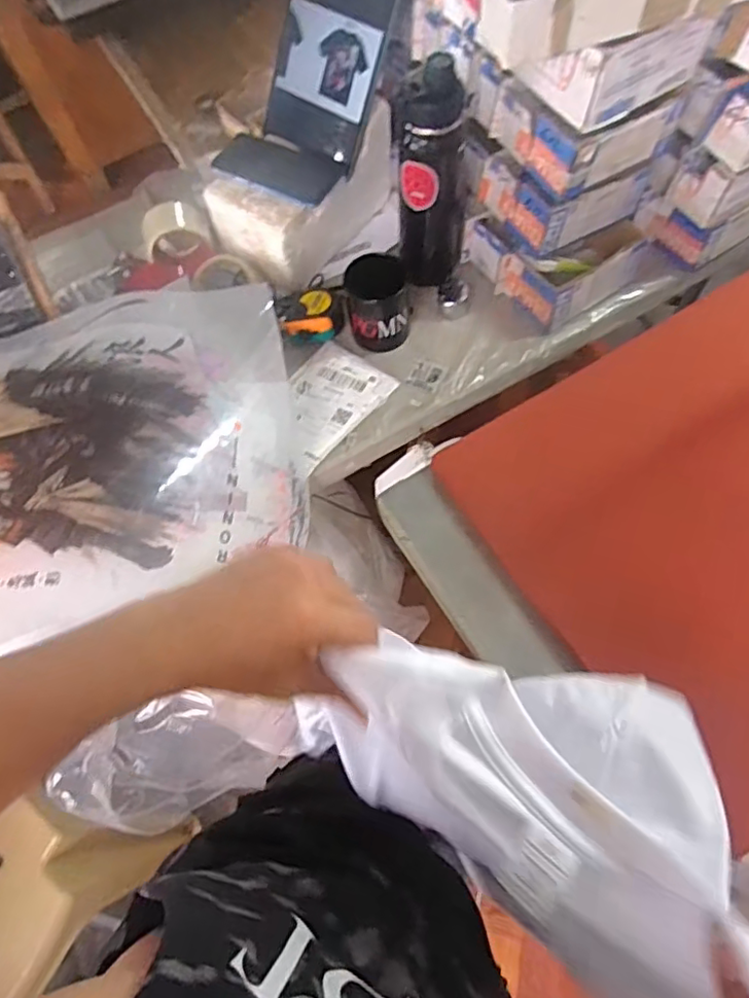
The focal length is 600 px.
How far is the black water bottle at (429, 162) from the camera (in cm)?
75.9
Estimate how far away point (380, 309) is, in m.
0.761
